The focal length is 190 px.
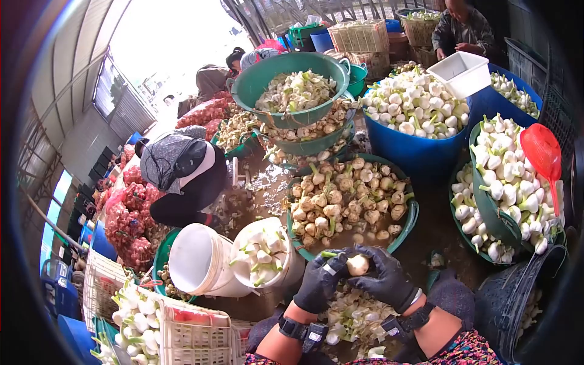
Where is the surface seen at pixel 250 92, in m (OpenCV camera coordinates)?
(-0.278, -0.485, 0.914)

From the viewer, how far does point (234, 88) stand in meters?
0.770

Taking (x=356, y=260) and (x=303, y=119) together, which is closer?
(x=356, y=260)

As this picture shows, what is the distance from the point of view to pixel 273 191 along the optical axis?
120.1cm

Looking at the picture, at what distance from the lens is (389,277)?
26.4cm

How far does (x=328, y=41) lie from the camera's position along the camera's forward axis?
1984 millimetres

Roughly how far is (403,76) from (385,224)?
764 mm

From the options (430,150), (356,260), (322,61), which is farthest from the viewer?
(322,61)

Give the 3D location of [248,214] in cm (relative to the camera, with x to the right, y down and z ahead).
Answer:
(-34.1, 21.1, 116.3)

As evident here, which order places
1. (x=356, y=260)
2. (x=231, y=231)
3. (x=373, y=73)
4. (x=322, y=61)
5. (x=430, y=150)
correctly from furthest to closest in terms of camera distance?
(x=373, y=73), (x=231, y=231), (x=322, y=61), (x=430, y=150), (x=356, y=260)

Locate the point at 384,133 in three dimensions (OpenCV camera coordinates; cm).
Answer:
(36.2, -21.0, 75.1)

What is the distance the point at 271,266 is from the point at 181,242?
17.63 inches

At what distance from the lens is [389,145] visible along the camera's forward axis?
752mm

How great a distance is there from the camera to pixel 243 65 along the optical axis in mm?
1448

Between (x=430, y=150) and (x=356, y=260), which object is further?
(x=430, y=150)

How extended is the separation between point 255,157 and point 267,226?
84.0 cm

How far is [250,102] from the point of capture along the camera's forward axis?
36.99 inches

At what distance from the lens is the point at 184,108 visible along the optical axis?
2184 mm

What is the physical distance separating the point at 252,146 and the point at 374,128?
0.963 metres

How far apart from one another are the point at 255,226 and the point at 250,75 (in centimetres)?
77.1

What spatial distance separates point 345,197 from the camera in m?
0.747

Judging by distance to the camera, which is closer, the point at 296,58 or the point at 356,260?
the point at 356,260

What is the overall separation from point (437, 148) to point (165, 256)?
66.65 inches
